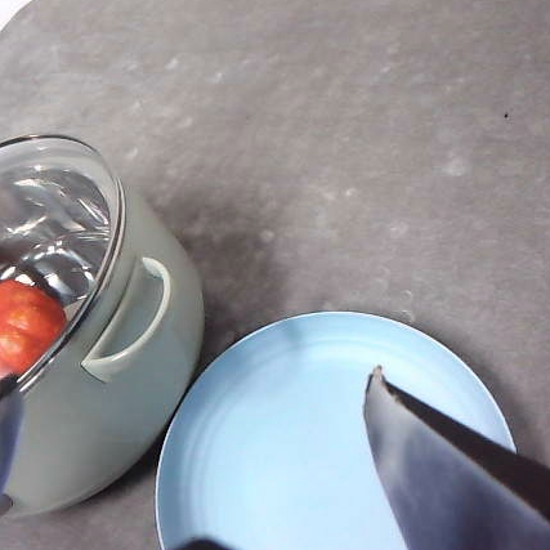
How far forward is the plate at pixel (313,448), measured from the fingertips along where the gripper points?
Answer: About 0.176 m.
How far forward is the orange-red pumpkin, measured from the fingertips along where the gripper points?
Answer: About 0.224 m.
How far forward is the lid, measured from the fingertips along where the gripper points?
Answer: About 0.326 m.
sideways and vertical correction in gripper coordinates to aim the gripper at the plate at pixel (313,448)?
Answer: Right 0.073 m, then down 0.152 m.
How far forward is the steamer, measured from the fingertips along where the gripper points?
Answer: About 0.174 m.
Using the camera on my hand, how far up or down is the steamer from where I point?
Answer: Down 0.123 m.
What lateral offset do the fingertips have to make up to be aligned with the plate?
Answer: Right 0.073 m.
